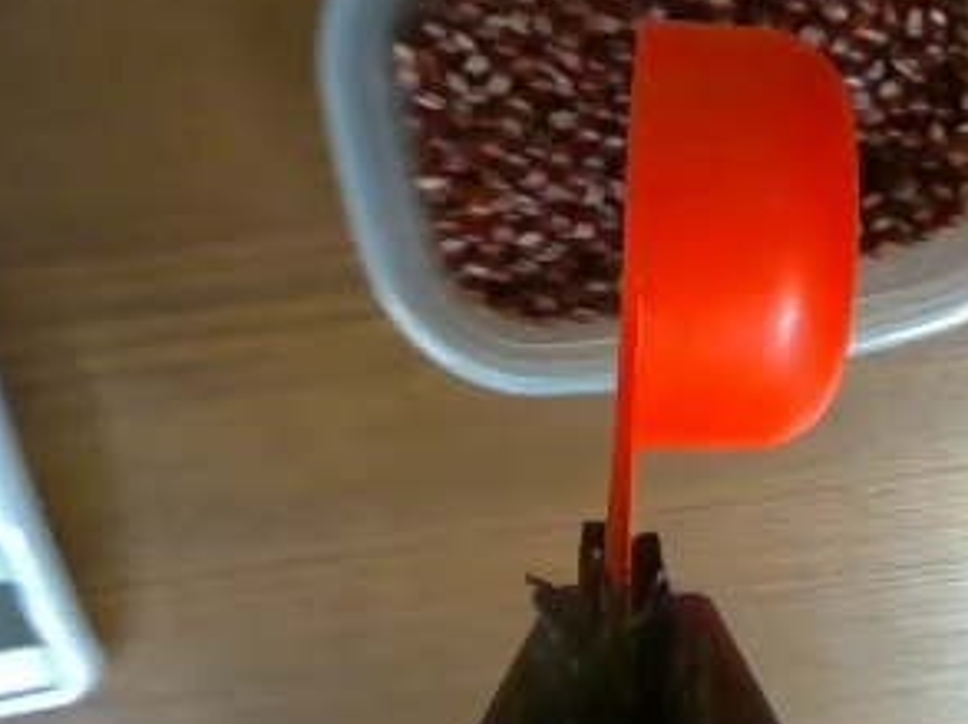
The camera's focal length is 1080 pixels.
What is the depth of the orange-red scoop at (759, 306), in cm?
13.3
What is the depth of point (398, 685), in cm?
34.1
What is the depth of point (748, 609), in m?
0.34
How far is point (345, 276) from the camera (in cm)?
31.5
